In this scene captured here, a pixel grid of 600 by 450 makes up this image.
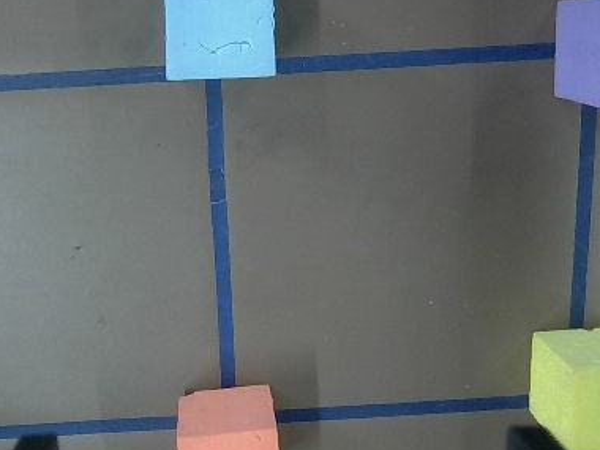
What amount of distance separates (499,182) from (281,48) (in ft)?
0.542

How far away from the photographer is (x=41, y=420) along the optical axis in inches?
19.57

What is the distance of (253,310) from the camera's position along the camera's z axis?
49.2 cm

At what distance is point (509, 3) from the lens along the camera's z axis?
0.457 metres

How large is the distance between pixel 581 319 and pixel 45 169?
36.9cm

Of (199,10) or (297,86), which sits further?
(297,86)

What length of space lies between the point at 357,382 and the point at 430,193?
13.9cm

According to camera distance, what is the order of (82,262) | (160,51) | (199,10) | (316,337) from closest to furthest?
(199,10)
(160,51)
(82,262)
(316,337)

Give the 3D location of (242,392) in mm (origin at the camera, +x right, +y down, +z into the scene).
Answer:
(-39, 112, 497)

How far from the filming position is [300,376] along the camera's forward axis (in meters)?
0.509

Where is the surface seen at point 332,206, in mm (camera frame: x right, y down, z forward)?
(21, -12, 479)

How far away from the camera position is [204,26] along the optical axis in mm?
385

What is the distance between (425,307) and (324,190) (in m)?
0.106

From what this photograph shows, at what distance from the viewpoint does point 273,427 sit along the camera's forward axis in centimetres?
45.5

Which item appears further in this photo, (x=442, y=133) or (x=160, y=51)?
(x=442, y=133)

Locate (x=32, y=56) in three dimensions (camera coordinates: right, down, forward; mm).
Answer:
(-164, -103, 432)

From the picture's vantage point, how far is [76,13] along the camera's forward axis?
428 mm

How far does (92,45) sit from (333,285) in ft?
0.718

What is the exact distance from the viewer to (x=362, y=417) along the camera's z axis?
1.712 feet

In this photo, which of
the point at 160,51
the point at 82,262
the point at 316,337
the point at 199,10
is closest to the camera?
the point at 199,10

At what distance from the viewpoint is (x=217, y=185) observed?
46.7cm

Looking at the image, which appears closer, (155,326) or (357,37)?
(357,37)

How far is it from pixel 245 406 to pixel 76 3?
0.899ft
